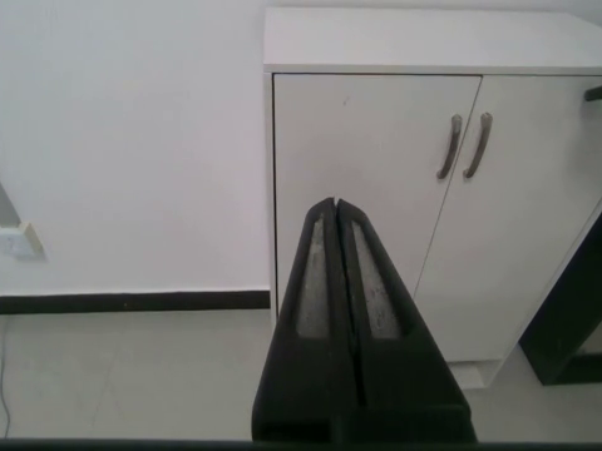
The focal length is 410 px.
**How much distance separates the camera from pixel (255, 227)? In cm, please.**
Around 88.8 cm

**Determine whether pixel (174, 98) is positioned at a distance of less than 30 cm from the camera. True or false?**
False

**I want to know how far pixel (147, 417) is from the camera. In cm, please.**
Around 85.6 cm

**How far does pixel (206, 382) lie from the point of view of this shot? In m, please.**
Around 0.910 m

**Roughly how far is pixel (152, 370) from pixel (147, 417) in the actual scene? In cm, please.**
Around 10.6 cm

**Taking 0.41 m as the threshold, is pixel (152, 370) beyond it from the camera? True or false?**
True

